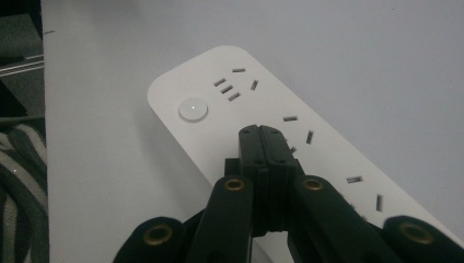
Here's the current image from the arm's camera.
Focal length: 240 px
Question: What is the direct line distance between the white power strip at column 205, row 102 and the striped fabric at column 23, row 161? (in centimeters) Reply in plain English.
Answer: Looks like 19 centimetres.

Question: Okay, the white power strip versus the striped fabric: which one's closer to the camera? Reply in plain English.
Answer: I'd say the white power strip.

